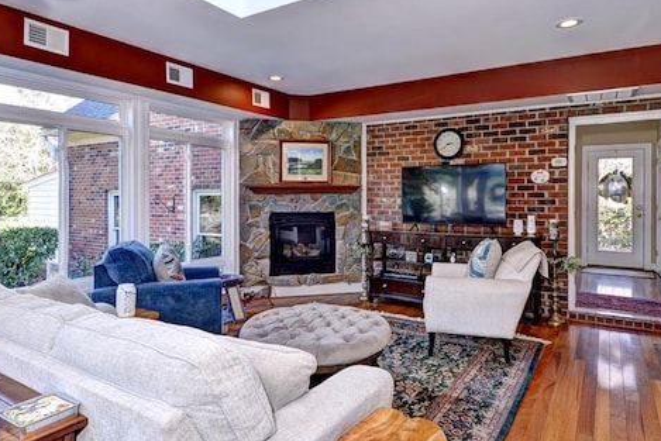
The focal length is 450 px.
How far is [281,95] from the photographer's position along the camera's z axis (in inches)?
205

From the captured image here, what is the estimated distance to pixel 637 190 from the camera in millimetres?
6992

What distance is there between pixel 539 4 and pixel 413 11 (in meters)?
0.77

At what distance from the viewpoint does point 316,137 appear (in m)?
5.48

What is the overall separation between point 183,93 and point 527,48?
2947 millimetres

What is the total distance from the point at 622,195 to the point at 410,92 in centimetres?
473

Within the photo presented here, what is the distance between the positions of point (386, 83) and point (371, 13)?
1.85 metres

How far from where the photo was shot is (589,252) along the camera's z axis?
7440mm

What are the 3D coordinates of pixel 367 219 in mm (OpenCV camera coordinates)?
(448, -16, 5396)

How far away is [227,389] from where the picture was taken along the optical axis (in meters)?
1.09

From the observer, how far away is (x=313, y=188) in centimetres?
550

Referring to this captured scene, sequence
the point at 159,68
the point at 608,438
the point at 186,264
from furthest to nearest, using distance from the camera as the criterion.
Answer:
the point at 186,264 > the point at 159,68 > the point at 608,438

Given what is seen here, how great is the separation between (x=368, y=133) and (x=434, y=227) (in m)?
1.49

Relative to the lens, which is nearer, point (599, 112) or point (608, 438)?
point (608, 438)

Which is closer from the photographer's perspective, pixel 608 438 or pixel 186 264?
pixel 608 438

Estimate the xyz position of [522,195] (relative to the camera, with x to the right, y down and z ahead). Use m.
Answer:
(2.04, -0.27, 4.69)

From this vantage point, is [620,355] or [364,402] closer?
[364,402]

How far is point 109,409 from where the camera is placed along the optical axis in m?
1.08

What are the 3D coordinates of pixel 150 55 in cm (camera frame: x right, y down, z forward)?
(-148, -135, 373)

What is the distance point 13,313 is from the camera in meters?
1.54

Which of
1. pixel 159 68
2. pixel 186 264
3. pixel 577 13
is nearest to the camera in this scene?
pixel 577 13

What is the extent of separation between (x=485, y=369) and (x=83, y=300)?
2.58 meters

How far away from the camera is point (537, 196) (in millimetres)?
4595
